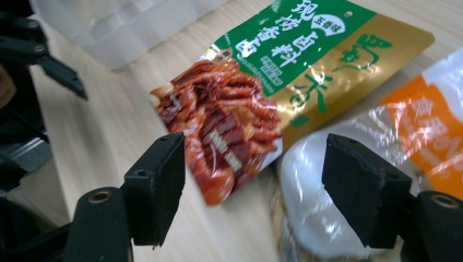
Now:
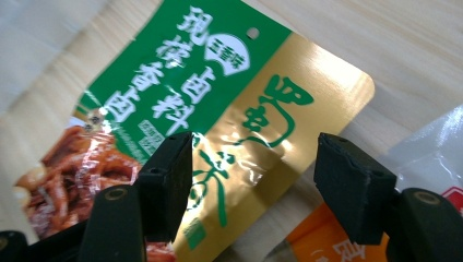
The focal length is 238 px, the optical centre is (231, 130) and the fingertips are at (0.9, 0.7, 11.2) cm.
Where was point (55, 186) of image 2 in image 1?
[186, 92]
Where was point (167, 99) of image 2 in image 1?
[282, 47]
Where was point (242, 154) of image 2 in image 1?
[338, 75]
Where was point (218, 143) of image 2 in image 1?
[320, 70]
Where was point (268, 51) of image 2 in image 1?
[359, 23]
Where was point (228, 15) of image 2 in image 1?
[330, 4]
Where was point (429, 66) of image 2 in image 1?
out of view
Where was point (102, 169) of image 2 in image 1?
[227, 82]
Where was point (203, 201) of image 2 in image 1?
[306, 103]
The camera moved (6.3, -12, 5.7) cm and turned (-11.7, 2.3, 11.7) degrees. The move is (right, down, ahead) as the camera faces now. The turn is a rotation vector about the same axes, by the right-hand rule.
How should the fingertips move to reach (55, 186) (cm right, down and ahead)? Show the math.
Same point in image 1: (186, 92)
Lens distortion: small
With the camera's turn undone = (186, 92) rotated by (11.7, -2.3, -11.7) degrees = (161, 51)
Parallax in y = 51 - 186 = -135 px
Pixels from centre = 51 - 130 = -79 px
Depth = (focal length * move down - pixels from centre * move ahead) / parallax = (238 * (-12) - (-79) * 5.7) / (-135) = (-2856 - (-450.3)) / (-135) = -2405.7 / (-135) = 17.8 cm
Right of the camera ≈ -13.3 cm
Down from the camera ≈ 4.2 cm
Offset = (right, down, depth) - fingertips = (-13.3, 4.2, 17.8) - (0.9, 0.7, 11.2) = (-14.2, 3.5, 6.6) cm
Is that point where the fingertips would close? no
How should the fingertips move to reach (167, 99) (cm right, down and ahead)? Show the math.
Same point in image 1: (282, 47)
Lens distortion: small
With the camera's turn undone = (282, 47) rotated by (11.7, -2.3, -11.7) degrees = (252, -20)
Parallax in y = -20 - 99 = -119 px
Pixels from centre = -20 - 130 = -150 px
Depth = (focal length * move down - pixels from centre * move ahead) / parallax = (238 * (-12) - (-150) * 5.7) / (-119) = (-2856 - (-855)) / (-119) = -2001 / (-119) = 16.8 cm
Right of the camera = (x - centre x) * depth / focal length = (167 - 231) * 16.8 / 238 = -4.5 cm
Down from the camera = (y - centre y) * depth / focal length = (99 - 130) * 16.8 / 238 = -2.2 cm
Offset = (right, down, depth) - fingertips = (-4.5, -2.2, 16.8) - (0.9, 0.7, 11.2) = (-5.4, -2.9, 5.6) cm
Is that point where the fingertips would close? no
